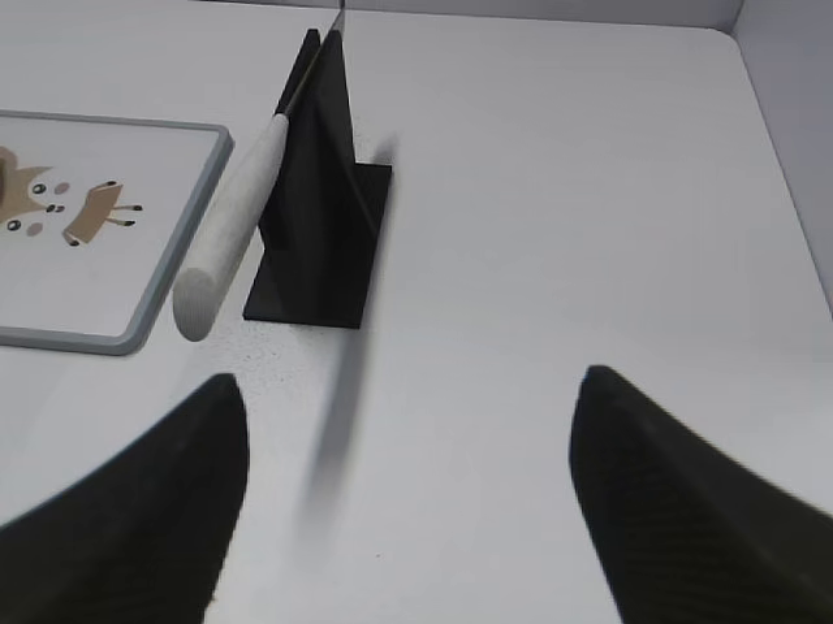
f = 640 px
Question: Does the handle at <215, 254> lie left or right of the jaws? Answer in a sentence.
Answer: The lateral correction needed for the handle at <215, 254> is to the left.

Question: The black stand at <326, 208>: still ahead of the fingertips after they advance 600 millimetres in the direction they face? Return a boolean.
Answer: False

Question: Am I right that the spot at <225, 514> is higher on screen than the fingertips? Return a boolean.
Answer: False.

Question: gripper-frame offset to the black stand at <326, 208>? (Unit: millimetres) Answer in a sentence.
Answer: In gripper coordinates, the offset from the fingertips to the black stand at <326, 208> is 50 millimetres to the left, 50 millimetres down and 296 millimetres forward.

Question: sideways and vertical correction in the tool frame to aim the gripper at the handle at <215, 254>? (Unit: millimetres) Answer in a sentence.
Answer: To center the handle at <215, 254> on the tool axis, the gripper moves 78 millimetres to the left and 22 millimetres down.

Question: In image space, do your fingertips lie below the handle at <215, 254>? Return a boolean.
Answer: True.

